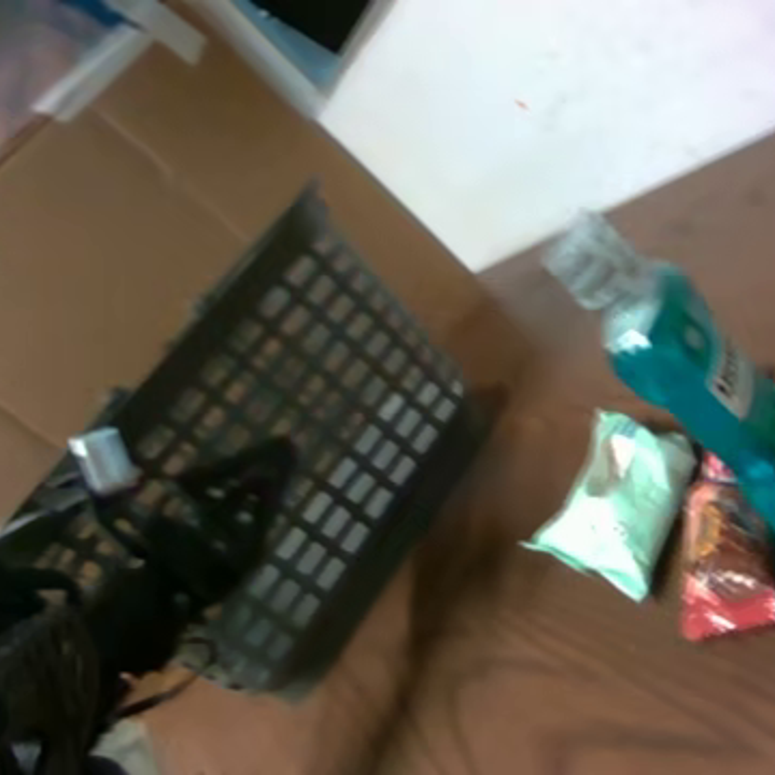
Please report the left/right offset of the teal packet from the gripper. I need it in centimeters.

10.0 cm to the right.

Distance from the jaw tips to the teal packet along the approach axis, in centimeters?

Approx. 24.2 cm.

